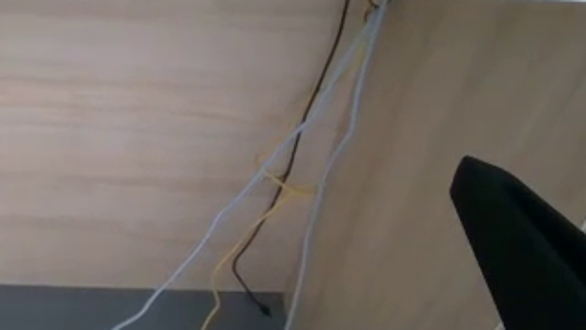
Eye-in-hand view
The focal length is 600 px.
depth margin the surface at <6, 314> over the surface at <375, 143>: 26.3 centimeters.
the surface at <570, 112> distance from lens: 50.7 centimeters.
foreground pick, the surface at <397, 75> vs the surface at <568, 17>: The surface at <568, 17>.
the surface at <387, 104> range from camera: 81.5 centimeters.
